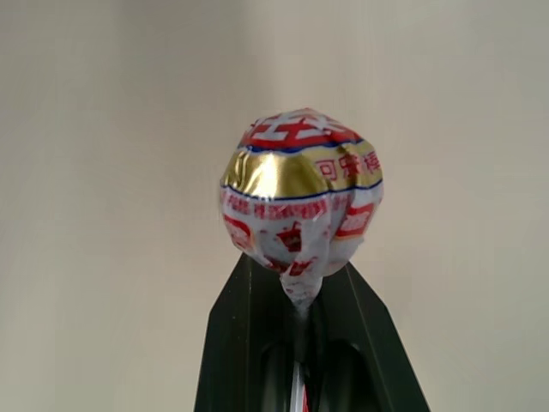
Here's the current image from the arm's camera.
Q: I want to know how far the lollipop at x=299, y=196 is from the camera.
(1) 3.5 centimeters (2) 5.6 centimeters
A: 2
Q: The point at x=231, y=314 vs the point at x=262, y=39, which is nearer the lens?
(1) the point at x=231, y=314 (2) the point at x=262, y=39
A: 1
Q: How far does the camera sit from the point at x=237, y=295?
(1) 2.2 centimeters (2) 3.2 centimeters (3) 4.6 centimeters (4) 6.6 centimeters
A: 4
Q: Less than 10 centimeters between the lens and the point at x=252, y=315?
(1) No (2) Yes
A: 2
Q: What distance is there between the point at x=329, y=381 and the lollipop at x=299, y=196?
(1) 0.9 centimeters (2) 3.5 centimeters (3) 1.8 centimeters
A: 2
